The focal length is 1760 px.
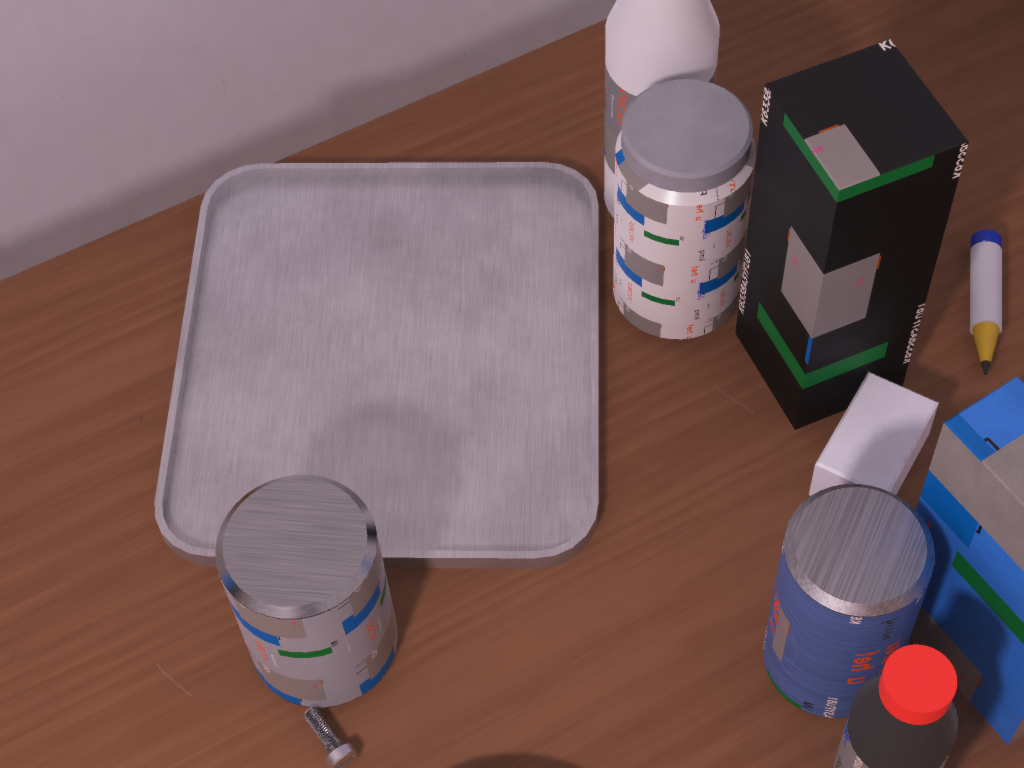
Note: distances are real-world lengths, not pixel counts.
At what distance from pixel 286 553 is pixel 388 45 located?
655 millimetres

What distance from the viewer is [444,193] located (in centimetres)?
104.4

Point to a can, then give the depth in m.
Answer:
[844,594], 0.761 m

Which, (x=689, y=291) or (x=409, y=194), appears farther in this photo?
(x=409, y=194)

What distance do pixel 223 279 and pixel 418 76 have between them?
437 millimetres

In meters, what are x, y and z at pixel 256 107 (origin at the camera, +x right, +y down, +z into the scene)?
(-0.194, -0.210, 1.336)

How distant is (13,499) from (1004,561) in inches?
20.27

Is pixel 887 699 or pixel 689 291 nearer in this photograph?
pixel 887 699

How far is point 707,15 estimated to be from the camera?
90.6 cm

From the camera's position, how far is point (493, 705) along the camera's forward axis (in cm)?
87.0

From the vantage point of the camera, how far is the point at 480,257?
1017mm

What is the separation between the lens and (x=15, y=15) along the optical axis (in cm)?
115.9

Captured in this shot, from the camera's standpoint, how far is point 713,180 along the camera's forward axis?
0.870 metres

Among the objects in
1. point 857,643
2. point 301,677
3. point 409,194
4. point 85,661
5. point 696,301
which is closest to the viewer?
point 857,643

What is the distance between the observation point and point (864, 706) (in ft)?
2.452

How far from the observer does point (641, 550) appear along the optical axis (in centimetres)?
91.4

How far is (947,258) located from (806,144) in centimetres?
24.6

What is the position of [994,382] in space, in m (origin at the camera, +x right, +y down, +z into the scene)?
(0.263, -0.001, 0.961)
